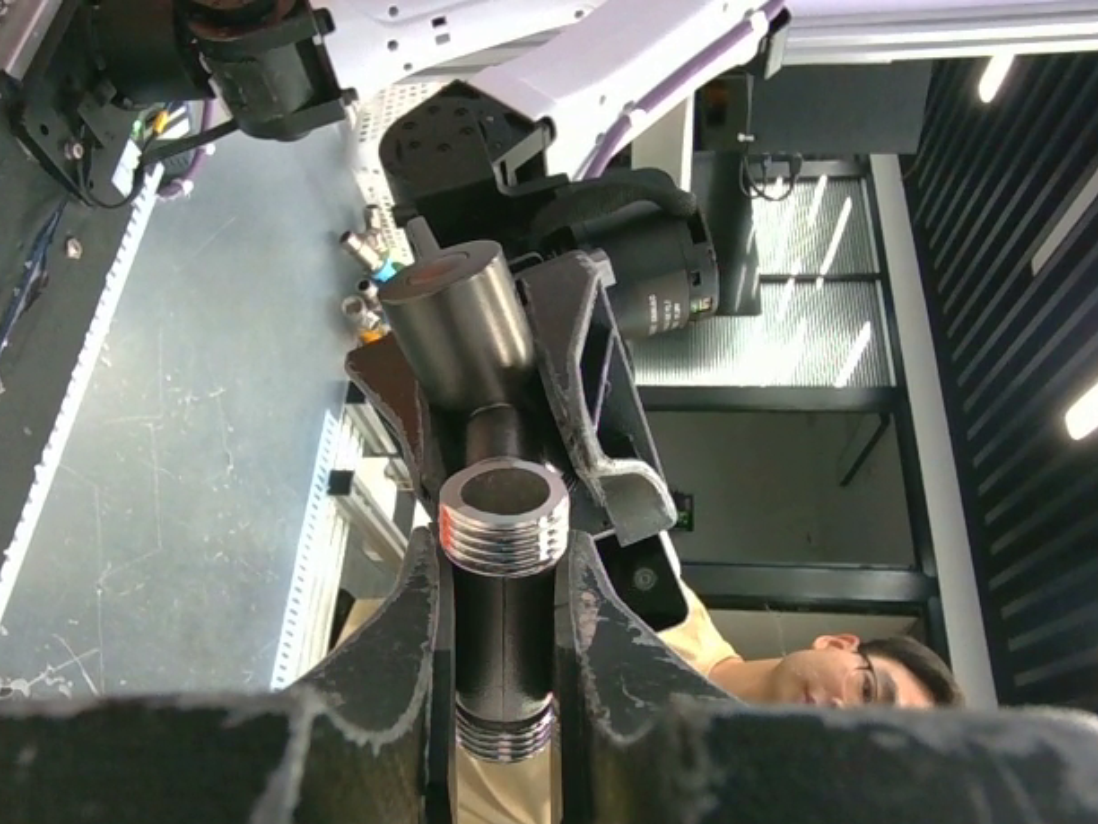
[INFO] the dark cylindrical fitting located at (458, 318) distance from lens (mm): 166
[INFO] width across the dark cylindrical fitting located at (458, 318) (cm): 3
